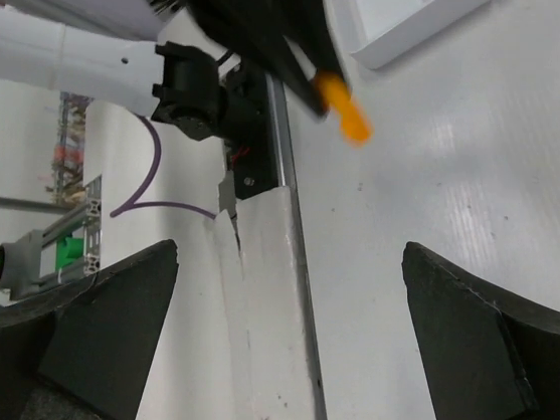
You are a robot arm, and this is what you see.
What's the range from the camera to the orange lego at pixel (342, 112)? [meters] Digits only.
0.180

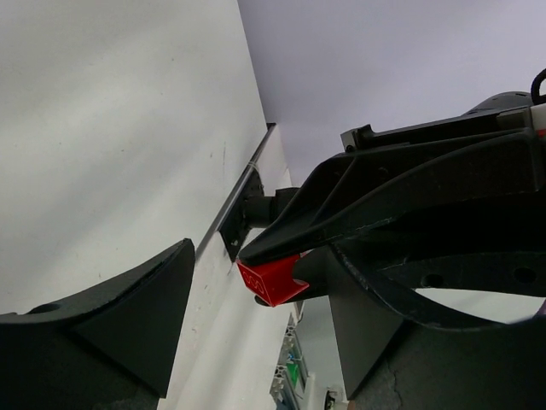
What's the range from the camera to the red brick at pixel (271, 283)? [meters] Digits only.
0.138

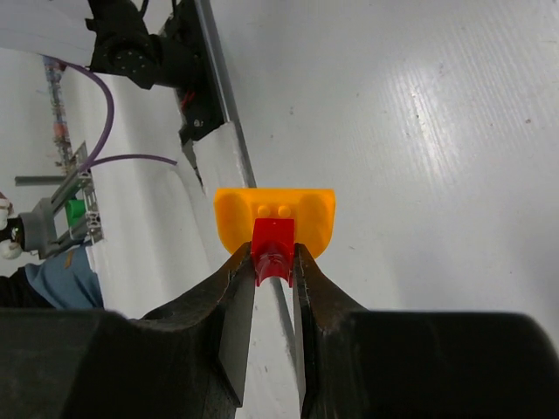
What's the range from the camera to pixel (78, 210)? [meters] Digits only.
0.857

